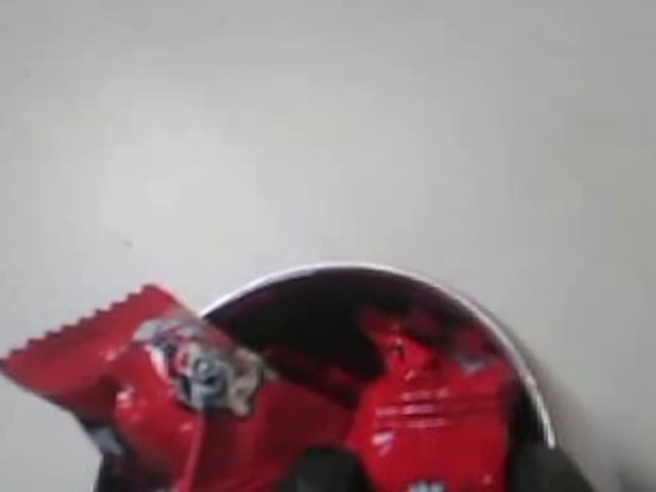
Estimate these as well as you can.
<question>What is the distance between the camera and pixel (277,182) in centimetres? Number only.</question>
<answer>25.8</answer>
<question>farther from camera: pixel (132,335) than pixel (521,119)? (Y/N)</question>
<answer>N</answer>
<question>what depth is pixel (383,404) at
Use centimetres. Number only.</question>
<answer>11.4</answer>
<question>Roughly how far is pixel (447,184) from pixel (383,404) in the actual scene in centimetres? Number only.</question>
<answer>13.3</answer>
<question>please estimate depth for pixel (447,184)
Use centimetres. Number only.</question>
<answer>24.2</answer>
